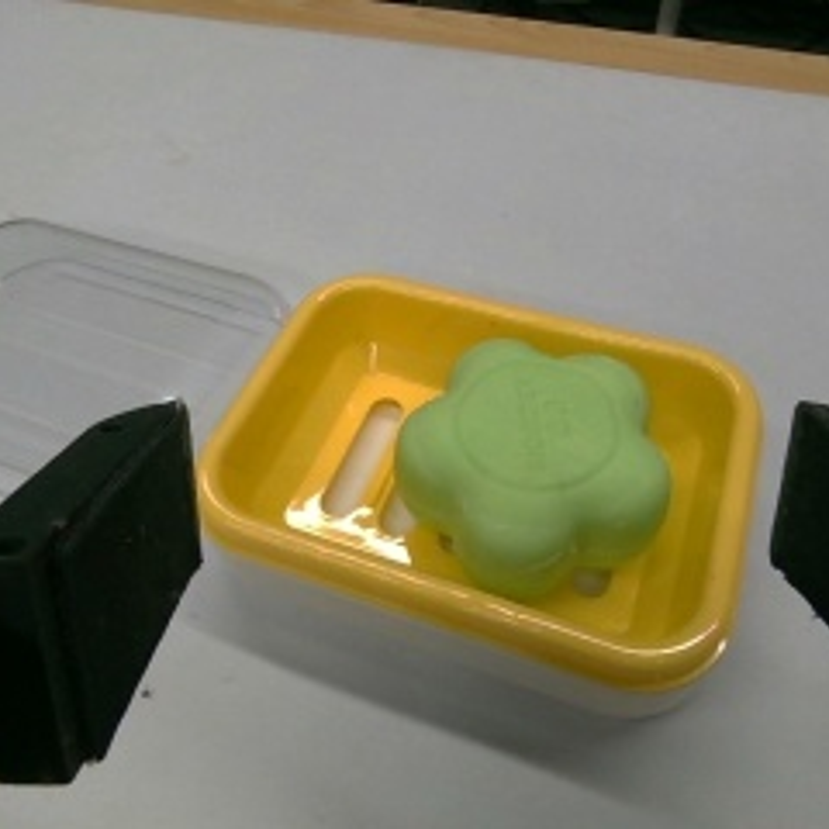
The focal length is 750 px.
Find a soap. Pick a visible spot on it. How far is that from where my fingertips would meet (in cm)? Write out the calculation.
Where the fingertips would meet: pixel (479, 458), depth ≈ 11.2 cm
Soap: pixel (537, 468), depth ≈ 16.6 cm
Ahead = object depth - fingertip depth = 16.6 - 11.2 = 5.4 cm
Right of the fingertips ≈ 1.7 cm
Down from the fingertips ≈ 0.5 cm
Straight-line distance = √(ahead² + right² + down²) = √(5.4² + 1.7² + 0.5²) = 5.7 cm
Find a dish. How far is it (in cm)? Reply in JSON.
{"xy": [281, 367], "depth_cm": 20.6}
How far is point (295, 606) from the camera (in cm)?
19.9
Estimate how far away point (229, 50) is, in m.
0.385
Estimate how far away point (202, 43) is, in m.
0.390
